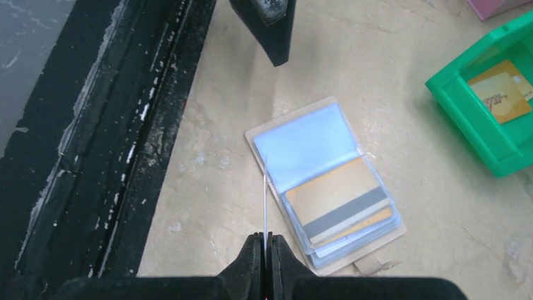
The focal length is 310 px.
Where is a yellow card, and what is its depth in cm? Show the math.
Position in the image: (496, 91)
Edges: (489, 78), (514, 117)
Apparent size = √((514 - 489)² + (117 - 78)²) = 46 px
Actual size ≈ 5.3 cm
Depth = focal length × actual size / apparent size = 310 × 5.3 / 46 = 35.7 cm
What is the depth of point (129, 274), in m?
0.271
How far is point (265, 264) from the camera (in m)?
0.100
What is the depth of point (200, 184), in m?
0.297
